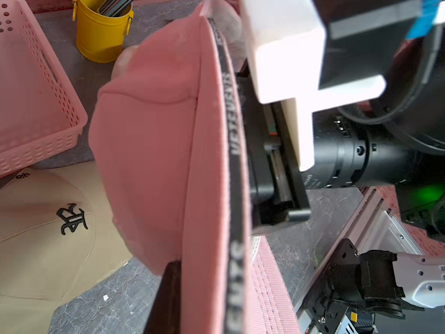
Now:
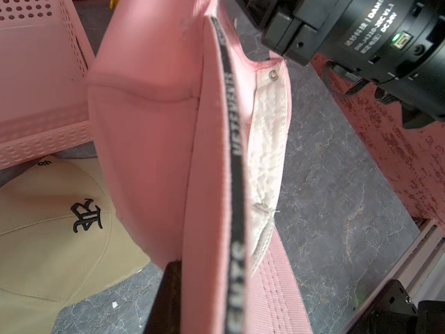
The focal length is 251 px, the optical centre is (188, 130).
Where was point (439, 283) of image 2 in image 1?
[380, 236]
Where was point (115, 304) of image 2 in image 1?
[106, 297]
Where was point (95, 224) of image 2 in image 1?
[80, 225]
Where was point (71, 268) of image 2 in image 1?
[62, 267]
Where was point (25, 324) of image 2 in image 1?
[24, 325]
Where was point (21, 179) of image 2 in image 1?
[3, 192]
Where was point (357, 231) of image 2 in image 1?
[313, 202]
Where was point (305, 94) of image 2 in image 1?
hidden
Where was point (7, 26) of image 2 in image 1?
out of view
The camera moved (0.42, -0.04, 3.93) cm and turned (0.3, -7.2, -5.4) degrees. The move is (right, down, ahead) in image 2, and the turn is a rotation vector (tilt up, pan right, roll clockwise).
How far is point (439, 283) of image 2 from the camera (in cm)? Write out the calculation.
In image 1: (380, 236)
Lens distortion: small, but non-square pixels can throw off triangulation
Estimated depth ≈ 52.7 cm
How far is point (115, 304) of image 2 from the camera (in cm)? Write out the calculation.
In image 1: (106, 297)
Lens distortion: small, but non-square pixels can throw off triangulation
Estimated depth ≈ 33.4 cm
